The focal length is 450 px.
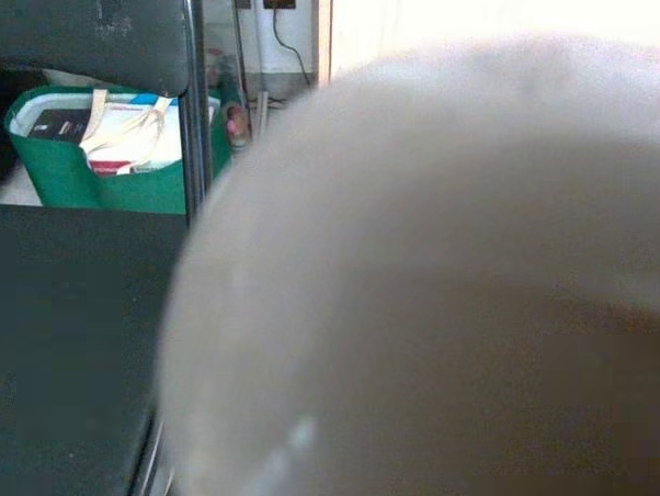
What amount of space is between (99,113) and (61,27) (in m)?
0.621

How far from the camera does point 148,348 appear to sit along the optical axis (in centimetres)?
37.4

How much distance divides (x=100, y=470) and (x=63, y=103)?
801 mm

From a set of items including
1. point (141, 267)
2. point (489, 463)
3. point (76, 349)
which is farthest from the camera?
point (141, 267)

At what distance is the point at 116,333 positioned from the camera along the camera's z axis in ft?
1.259

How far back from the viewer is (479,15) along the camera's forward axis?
0.592 metres

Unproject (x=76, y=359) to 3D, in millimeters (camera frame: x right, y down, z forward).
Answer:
(-209, 92, 367)

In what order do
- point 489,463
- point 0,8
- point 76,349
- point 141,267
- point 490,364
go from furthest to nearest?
1. point 141,267
2. point 76,349
3. point 0,8
4. point 490,364
5. point 489,463

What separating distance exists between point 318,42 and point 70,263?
0.442 m

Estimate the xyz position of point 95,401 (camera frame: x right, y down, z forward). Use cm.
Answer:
(-18.1, 11.9, 34.4)

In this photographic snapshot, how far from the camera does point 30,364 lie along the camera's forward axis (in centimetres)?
36.3

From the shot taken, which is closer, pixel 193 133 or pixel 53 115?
pixel 193 133

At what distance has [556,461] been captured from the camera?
12.2 cm

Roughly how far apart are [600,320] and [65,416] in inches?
14.24

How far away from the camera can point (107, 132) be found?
2.717ft

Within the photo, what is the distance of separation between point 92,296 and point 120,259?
0.153 ft

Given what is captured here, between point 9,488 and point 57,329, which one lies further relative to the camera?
point 57,329

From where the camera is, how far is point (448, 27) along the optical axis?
604mm

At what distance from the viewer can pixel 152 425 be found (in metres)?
0.342

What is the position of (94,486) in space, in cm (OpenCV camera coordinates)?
(-16.2, 16.4, 30.6)

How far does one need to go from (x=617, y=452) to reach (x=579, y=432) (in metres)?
0.013

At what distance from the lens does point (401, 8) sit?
1.907ft
